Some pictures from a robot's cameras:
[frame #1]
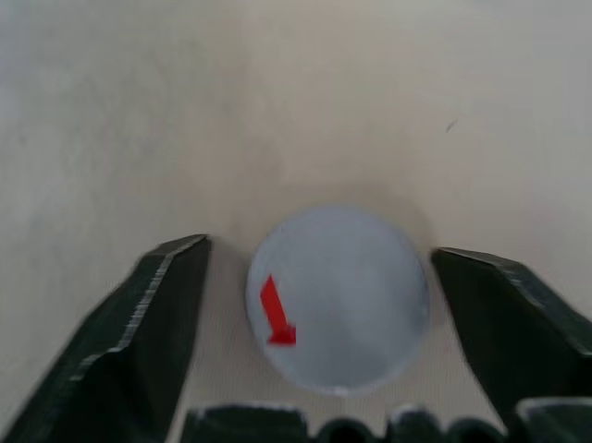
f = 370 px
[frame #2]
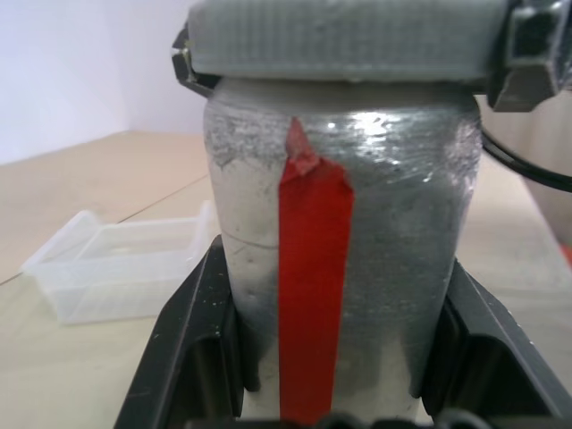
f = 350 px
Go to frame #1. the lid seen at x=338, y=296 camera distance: 9.1 centimetres.
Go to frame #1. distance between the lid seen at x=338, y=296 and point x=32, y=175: 9.6 centimetres.
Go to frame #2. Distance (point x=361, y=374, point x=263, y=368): 1.9 centimetres.
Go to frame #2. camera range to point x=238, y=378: 6.7 centimetres.
